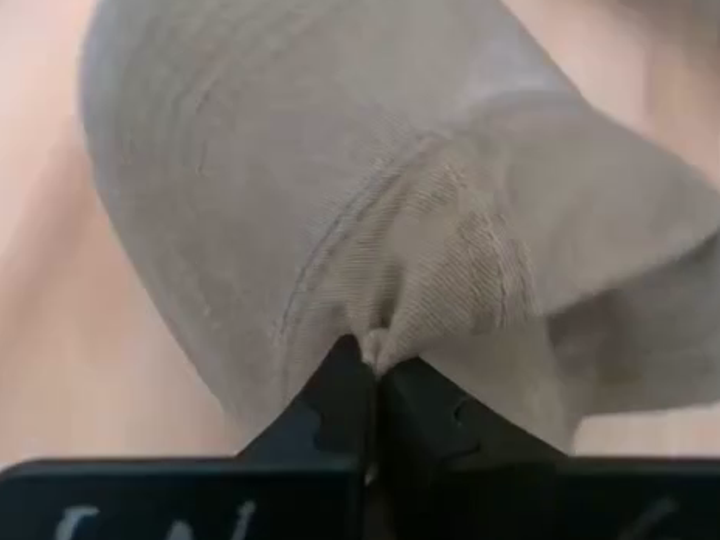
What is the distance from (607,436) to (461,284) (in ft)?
0.563

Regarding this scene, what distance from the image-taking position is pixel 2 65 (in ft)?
0.649

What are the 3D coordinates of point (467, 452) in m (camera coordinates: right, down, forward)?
(0.013, 0.022, 0.060)

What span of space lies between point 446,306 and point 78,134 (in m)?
0.181

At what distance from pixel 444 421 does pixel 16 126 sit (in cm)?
21.2

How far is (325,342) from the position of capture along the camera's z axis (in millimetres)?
105

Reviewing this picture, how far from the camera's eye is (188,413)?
7.37 inches

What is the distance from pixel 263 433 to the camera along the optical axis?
0.212ft

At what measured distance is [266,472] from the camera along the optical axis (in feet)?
0.113

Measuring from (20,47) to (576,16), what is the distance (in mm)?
269

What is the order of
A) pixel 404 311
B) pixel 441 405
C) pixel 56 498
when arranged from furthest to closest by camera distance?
1. pixel 404 311
2. pixel 441 405
3. pixel 56 498

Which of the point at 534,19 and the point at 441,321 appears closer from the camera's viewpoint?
the point at 441,321

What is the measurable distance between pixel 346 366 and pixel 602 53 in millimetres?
259

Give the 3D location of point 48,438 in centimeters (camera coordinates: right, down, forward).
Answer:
(-11.4, 6.2, 17.4)

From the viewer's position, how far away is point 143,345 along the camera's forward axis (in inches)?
7.41

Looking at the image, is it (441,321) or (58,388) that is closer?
(441,321)

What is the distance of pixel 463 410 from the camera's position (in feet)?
0.234

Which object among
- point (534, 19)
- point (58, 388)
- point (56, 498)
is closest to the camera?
point (56, 498)

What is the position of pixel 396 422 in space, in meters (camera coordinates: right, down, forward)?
(0.005, 0.023, 0.077)

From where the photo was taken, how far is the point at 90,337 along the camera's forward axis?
184 mm

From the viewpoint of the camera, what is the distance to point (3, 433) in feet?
0.560

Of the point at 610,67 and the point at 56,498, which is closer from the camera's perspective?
the point at 56,498

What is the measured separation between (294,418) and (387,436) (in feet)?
0.068
